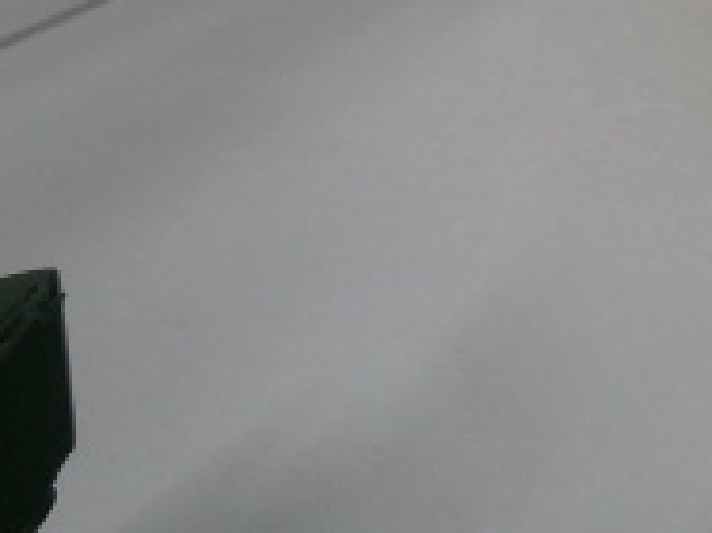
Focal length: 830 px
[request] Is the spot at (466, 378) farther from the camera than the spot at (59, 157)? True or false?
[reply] False
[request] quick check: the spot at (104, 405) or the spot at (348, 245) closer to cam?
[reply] It looks like the spot at (104, 405) is nearer.
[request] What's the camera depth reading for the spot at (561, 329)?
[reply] Close to 6.2 inches.
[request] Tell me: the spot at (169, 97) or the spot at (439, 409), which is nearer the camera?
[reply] The spot at (439, 409).
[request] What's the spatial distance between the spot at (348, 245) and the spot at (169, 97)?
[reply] The distance is about 2.2 inches.
